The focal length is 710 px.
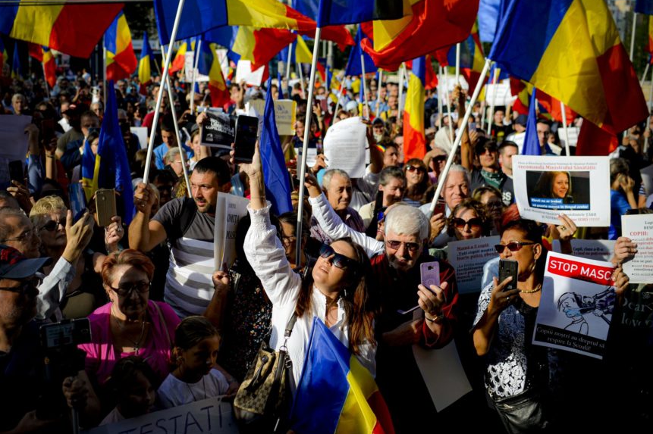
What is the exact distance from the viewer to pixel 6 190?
4.50 metres

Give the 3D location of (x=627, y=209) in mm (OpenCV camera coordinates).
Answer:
(2741, -69, 6613)

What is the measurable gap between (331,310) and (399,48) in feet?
8.09

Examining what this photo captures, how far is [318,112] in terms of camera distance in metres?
12.3

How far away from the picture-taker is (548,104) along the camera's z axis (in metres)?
9.28

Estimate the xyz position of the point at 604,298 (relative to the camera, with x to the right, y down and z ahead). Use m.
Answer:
(1.44, 0.42, 3.75)

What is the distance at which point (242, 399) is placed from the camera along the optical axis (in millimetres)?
3081

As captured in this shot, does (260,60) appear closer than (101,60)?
Yes

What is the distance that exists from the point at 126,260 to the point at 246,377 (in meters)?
0.84

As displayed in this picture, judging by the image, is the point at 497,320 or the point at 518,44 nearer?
the point at 497,320

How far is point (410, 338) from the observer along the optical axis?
3495 mm

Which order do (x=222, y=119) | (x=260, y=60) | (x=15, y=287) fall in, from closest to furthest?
1. (x=15, y=287)
2. (x=222, y=119)
3. (x=260, y=60)

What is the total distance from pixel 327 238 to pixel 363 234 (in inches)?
9.9

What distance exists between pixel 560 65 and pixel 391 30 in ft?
3.86

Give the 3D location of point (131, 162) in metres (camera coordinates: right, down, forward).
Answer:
(-2.47, -0.69, 8.91)

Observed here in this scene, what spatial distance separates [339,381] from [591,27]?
10.7ft

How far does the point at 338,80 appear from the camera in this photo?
23.1 metres

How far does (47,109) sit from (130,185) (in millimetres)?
4043

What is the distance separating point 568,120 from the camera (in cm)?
1240

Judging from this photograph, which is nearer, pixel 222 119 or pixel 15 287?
pixel 15 287

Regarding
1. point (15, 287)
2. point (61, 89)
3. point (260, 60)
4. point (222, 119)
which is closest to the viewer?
point (15, 287)

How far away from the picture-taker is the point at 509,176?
746 centimetres

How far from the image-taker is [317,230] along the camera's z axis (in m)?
4.94
